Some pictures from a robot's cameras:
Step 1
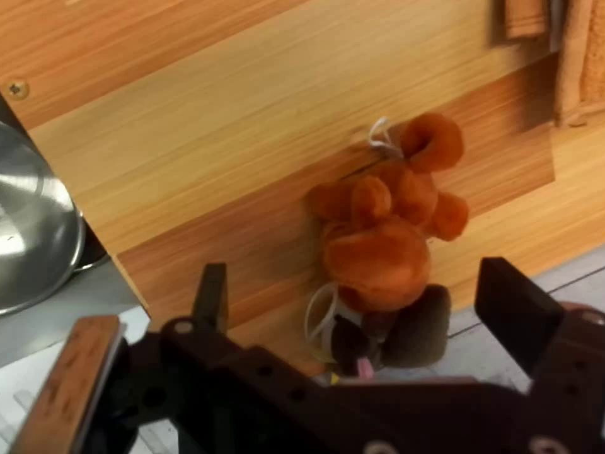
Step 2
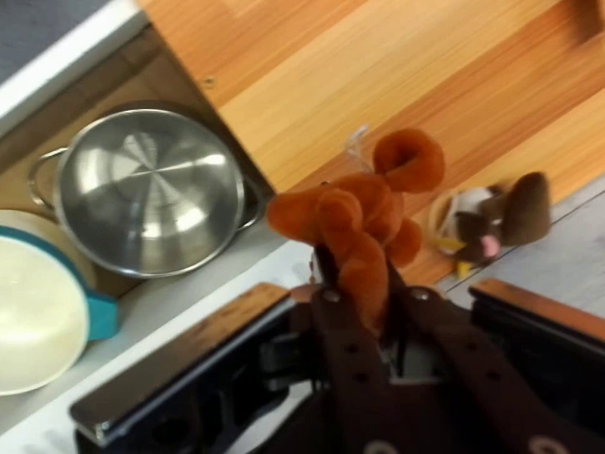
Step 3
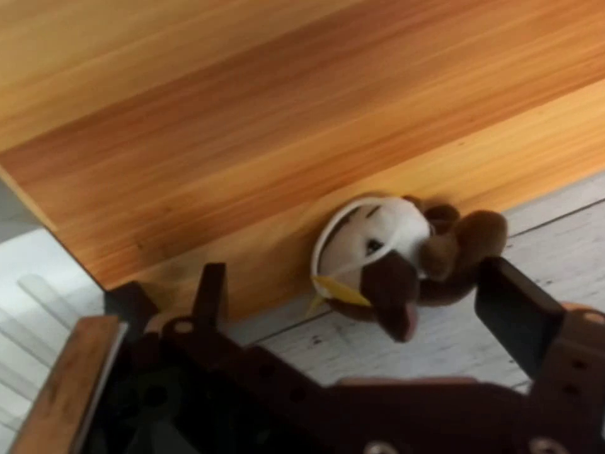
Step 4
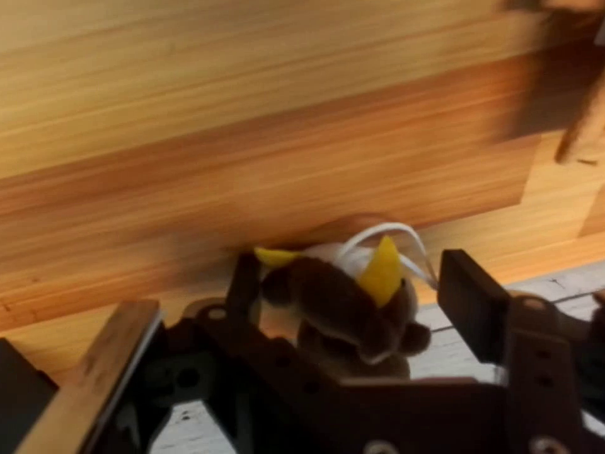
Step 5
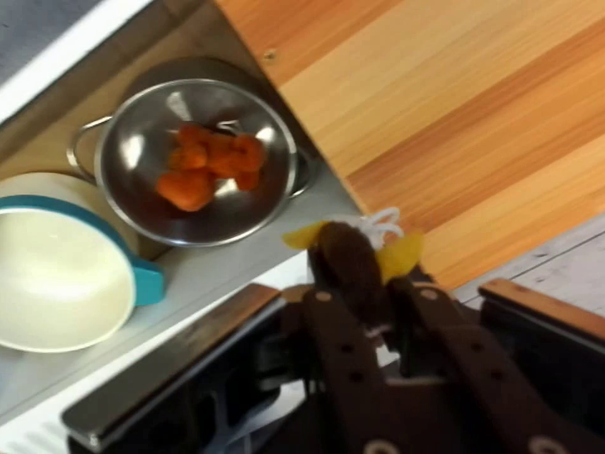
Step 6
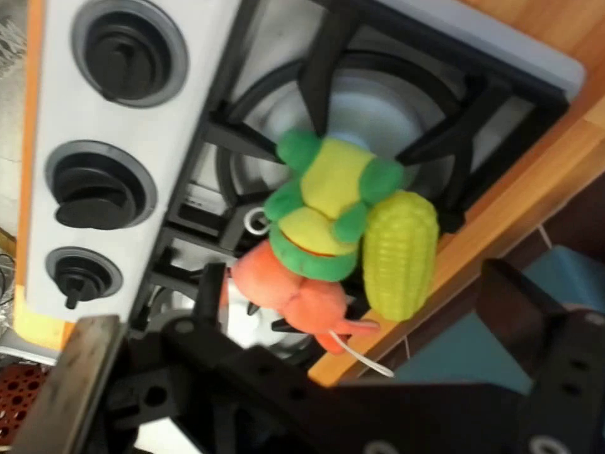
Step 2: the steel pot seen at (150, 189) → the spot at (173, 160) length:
1.1in
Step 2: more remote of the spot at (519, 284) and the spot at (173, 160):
The spot at (173, 160)
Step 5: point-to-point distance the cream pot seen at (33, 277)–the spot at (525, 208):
13.9in
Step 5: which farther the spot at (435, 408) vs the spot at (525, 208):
The spot at (525, 208)
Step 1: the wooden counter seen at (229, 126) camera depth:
7.3in
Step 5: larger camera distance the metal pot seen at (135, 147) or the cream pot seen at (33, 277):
The cream pot
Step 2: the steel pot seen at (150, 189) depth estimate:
12.7in
